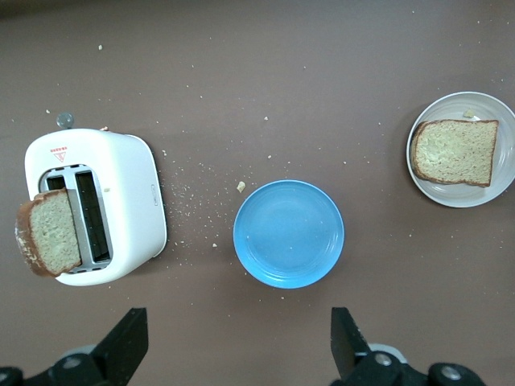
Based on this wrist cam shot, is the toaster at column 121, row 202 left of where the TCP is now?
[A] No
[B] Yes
[B] Yes
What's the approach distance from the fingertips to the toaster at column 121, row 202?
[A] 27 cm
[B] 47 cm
[A] 27 cm
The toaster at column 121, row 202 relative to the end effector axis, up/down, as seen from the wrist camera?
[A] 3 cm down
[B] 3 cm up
[B] 3 cm up
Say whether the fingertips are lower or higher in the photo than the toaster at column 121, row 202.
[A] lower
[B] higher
[A] lower
